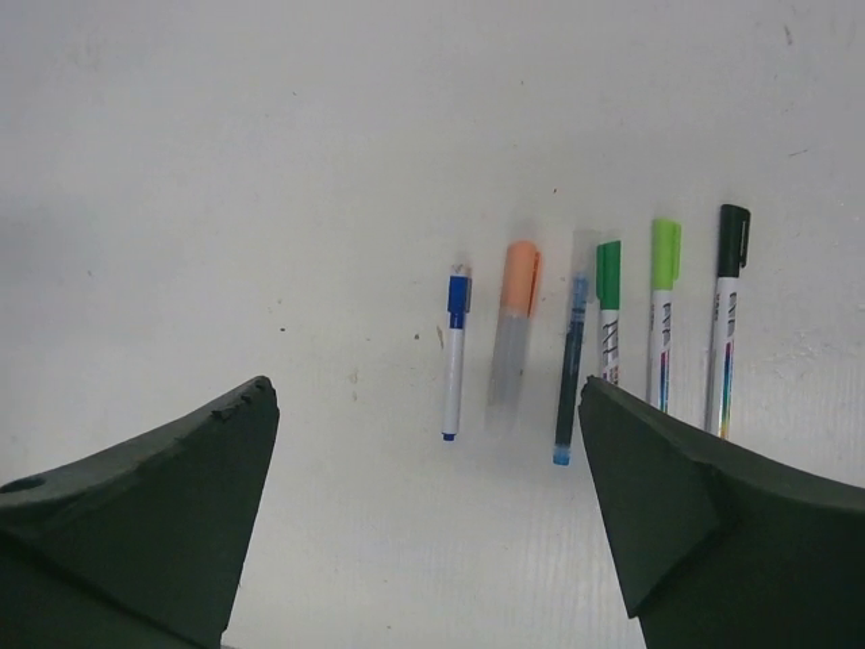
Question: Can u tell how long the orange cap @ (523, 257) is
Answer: 43 millimeters

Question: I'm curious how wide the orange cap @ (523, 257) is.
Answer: 21 millimeters

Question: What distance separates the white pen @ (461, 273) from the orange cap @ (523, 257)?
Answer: 42 millimeters

